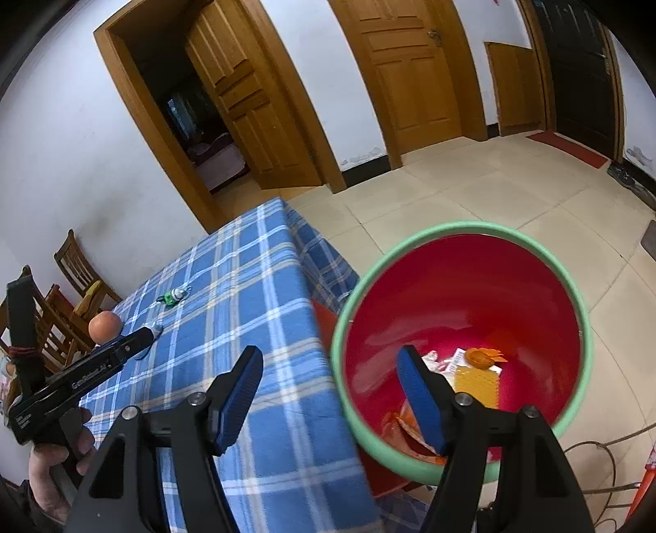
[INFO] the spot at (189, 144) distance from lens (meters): 3.00
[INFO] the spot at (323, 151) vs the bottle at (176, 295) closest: bottle at (176, 295)
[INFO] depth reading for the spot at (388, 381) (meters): 0.34
